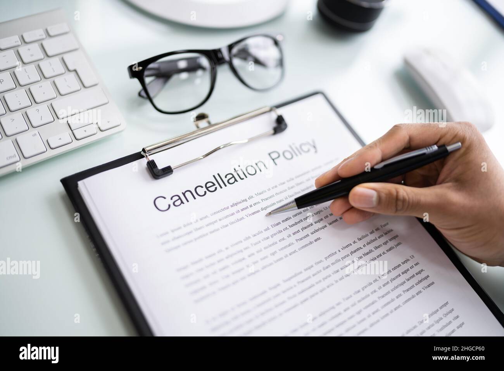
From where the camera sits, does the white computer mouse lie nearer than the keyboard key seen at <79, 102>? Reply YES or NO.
NO

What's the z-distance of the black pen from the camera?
36.0 centimetres

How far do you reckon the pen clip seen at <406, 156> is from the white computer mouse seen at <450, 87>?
12.8 centimetres

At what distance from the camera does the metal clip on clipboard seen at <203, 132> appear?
38.9 centimetres

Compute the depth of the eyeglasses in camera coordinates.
44.9 centimetres

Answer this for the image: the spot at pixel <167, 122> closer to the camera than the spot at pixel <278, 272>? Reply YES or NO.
NO

